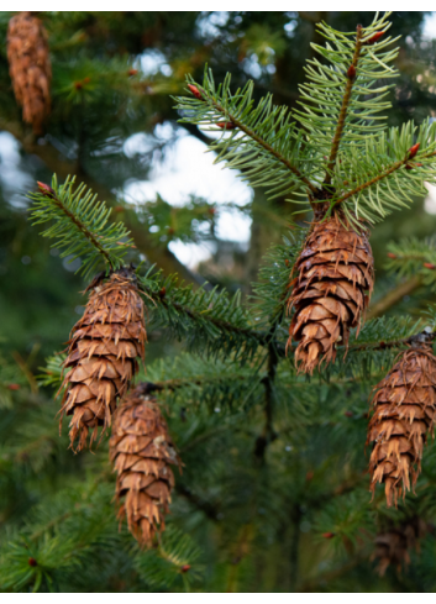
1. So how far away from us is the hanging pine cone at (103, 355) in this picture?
Around 12.4 inches.
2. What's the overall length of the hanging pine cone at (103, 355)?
Around 3.0 inches.
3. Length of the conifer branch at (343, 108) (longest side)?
Around 2.5 inches.
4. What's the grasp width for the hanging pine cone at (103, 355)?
Around 1.2 inches.
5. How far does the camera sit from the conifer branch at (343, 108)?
Around 11.9 inches.
